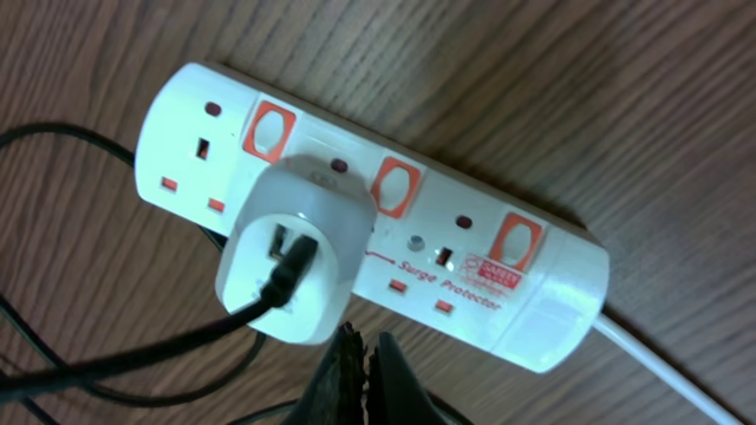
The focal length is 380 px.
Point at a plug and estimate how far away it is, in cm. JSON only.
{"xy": [308, 204], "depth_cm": 12.3}
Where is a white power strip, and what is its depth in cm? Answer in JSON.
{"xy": [484, 267], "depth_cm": 15.7}
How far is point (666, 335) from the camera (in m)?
0.187
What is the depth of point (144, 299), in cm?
22.2
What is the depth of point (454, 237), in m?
0.155
